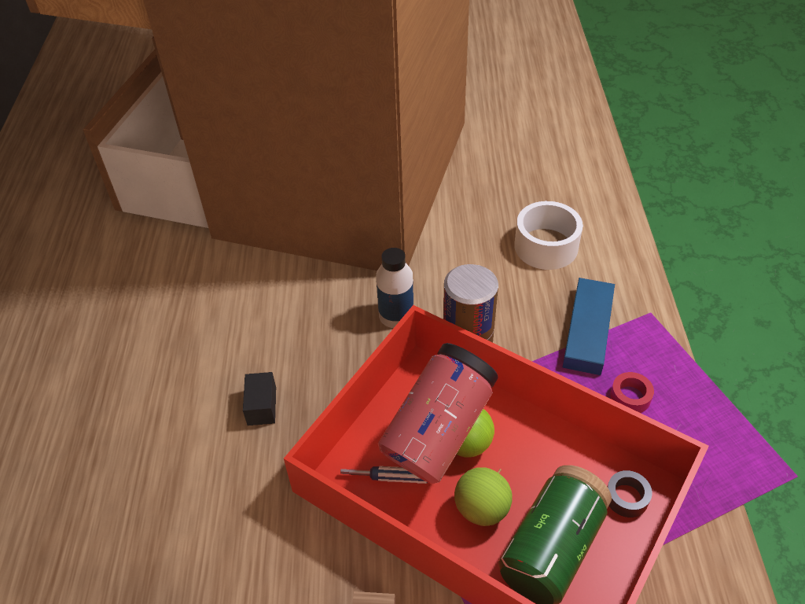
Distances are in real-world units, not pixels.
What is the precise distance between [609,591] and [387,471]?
10.60 inches

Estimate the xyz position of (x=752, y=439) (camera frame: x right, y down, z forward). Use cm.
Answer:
(41.8, 16.4, 95.4)

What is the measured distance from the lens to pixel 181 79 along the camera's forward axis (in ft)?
3.250

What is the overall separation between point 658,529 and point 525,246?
1.411ft

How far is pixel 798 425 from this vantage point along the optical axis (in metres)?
1.731

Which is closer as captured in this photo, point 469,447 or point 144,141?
point 469,447

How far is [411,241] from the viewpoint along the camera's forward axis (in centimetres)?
114.5

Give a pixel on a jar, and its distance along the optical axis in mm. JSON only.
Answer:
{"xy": [556, 535], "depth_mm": 802}

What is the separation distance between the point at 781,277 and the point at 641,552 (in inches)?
54.69

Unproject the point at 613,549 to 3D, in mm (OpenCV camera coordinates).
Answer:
(228, 267, 865)

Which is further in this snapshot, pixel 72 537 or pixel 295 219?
pixel 295 219

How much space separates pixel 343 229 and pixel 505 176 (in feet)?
1.044

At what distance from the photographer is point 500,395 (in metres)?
1.001

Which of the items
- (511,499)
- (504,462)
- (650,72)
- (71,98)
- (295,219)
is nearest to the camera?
(511,499)

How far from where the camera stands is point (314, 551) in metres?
0.877

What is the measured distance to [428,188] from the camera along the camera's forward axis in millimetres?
1184

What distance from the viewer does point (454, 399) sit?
841mm

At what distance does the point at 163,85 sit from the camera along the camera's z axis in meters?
1.269
